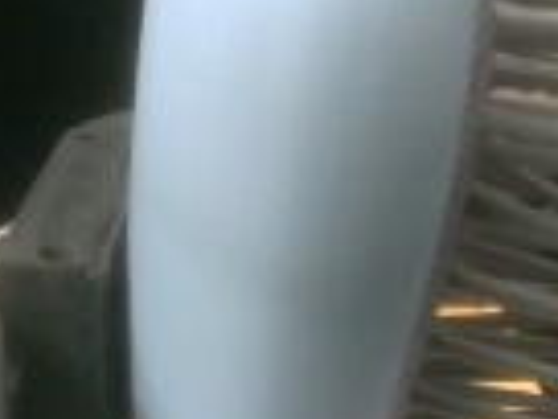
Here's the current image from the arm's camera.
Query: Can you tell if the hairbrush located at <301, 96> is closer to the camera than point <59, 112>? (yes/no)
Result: Yes.
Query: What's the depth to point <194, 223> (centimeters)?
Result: About 6.2 centimeters.
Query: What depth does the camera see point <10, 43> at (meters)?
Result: Somewhere near 1.364 meters.
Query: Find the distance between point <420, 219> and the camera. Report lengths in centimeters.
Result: 5.8 centimeters.
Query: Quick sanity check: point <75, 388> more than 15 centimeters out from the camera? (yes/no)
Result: No.
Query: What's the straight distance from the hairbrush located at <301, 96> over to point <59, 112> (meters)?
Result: They're about 1.458 meters apart.
